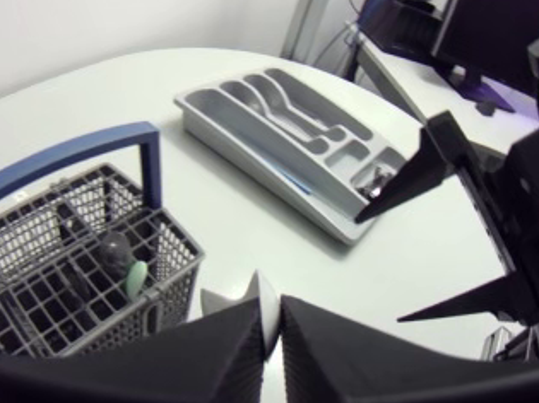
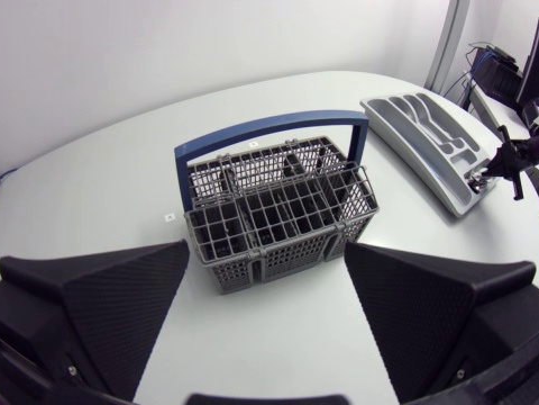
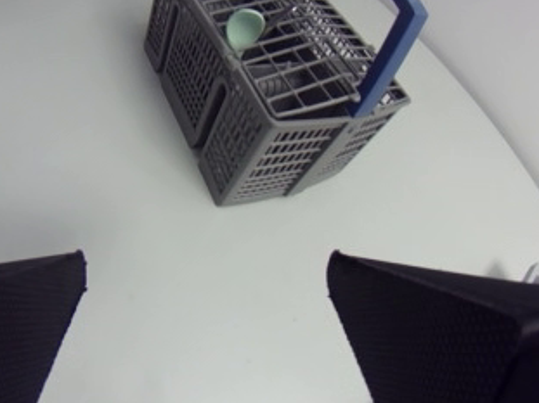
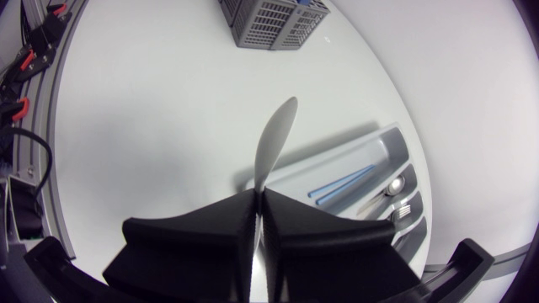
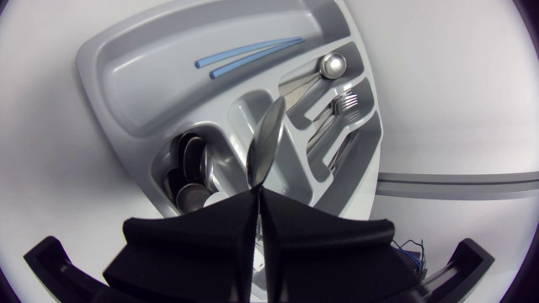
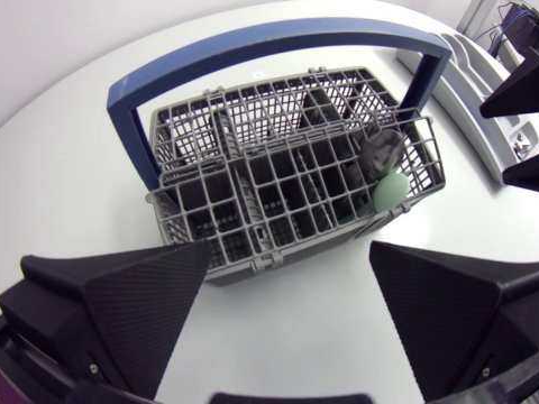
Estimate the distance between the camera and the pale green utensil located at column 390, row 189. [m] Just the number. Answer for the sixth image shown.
0.149
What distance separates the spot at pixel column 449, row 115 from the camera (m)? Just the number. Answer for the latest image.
0.358
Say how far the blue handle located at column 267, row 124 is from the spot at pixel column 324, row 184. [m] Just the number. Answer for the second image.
0.131
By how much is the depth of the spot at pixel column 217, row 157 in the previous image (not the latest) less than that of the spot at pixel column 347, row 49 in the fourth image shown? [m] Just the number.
0.327
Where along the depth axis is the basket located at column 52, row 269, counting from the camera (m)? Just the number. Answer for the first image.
0.268
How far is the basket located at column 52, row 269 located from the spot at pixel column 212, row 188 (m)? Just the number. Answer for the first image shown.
0.308
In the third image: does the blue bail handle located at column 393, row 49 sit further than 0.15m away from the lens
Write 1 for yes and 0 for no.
1
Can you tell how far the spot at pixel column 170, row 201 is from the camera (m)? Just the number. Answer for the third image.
0.314
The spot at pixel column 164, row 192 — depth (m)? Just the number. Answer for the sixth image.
0.161
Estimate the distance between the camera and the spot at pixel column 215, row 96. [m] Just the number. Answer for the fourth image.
0.265
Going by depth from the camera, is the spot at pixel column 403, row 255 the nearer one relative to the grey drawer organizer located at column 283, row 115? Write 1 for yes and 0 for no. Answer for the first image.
1
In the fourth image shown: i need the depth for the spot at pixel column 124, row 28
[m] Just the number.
0.242
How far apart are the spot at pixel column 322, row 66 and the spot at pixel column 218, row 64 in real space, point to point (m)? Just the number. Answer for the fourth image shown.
0.230
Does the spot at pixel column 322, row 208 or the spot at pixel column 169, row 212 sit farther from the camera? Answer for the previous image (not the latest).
spot at pixel column 322, row 208
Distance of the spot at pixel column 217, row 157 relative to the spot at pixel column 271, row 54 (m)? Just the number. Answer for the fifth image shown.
0.139
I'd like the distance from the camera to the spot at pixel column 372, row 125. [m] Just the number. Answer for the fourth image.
0.386
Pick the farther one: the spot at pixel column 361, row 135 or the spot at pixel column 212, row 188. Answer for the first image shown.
spot at pixel column 361, row 135
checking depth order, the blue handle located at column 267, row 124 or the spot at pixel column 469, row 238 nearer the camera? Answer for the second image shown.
blue handle located at column 267, row 124
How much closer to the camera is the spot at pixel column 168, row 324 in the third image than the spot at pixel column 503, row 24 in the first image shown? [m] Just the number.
0.783
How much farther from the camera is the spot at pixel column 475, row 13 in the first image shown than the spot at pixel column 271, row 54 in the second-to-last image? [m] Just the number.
0.802
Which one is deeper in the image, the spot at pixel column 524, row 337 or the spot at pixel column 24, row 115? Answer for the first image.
spot at pixel column 24, row 115
